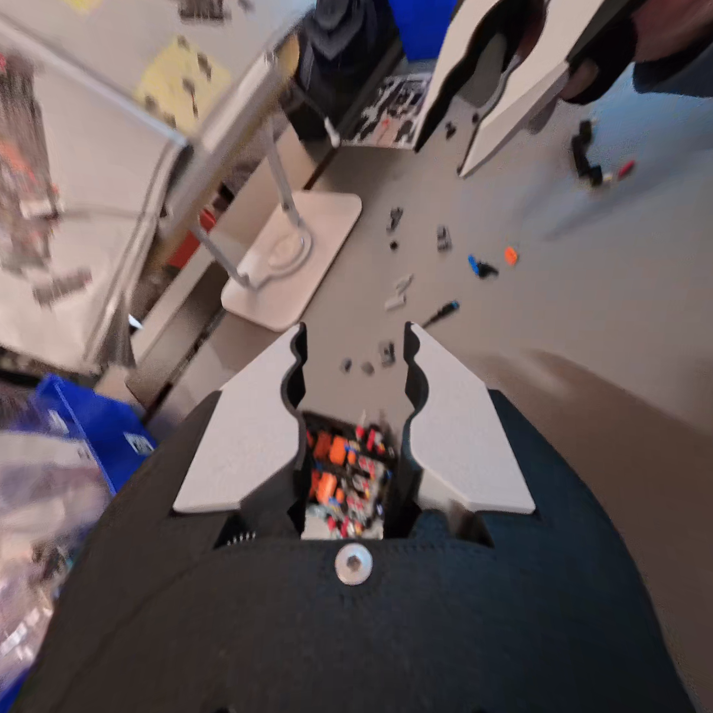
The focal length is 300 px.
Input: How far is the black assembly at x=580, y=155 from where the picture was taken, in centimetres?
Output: Approx. 31.1cm
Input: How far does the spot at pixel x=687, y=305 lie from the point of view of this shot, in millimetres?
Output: Approx. 236mm
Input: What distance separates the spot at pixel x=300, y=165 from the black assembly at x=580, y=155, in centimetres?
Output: Approx. 41.6cm
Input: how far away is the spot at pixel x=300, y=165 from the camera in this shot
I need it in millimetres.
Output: Approx. 528mm
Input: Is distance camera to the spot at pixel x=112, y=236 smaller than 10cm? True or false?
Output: False
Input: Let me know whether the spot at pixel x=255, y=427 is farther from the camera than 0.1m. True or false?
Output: False
